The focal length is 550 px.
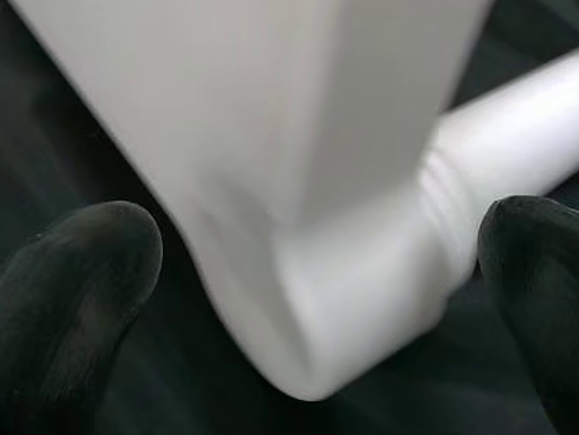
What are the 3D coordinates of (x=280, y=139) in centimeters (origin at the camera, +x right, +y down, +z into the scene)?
(-0.2, -1.4, 9.6)

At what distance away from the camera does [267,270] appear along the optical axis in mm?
121

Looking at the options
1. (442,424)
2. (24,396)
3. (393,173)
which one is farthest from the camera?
(442,424)

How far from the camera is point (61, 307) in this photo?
2.62 inches

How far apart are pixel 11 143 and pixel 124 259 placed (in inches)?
5.25

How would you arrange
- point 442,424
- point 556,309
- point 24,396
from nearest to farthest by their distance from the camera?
point 24,396 < point 556,309 < point 442,424

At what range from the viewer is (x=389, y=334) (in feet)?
0.41

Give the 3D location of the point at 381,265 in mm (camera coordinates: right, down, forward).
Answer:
(19, 10, 117)

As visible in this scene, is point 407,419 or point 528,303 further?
point 407,419

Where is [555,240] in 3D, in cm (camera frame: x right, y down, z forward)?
(3.9, 0.3, 8.2)

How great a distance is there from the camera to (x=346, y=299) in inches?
4.54

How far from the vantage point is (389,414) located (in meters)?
0.16

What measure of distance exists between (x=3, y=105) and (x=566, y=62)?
20.9 centimetres

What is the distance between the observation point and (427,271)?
12.2 cm

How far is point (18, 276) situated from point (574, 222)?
7.8 cm

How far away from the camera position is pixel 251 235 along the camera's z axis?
119 mm

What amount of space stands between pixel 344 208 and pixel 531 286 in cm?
3.8

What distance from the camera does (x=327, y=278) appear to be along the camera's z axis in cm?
11.4

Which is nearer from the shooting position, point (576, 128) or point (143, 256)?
point (143, 256)

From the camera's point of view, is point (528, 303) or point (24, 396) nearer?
point (24, 396)

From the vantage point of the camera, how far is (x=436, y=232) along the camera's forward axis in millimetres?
121

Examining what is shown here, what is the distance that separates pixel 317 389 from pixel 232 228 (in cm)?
4.1
